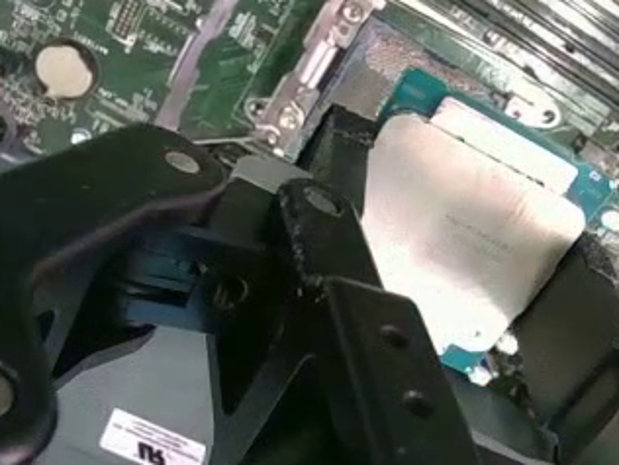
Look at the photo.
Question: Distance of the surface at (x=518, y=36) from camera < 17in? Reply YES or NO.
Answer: YES

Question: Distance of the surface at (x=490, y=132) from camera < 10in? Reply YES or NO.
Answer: YES

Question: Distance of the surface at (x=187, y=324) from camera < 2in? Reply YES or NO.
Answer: NO

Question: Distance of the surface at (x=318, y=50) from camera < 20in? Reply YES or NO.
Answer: YES

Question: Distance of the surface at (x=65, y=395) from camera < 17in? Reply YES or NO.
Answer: YES

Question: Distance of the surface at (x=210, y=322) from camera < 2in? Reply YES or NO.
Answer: NO

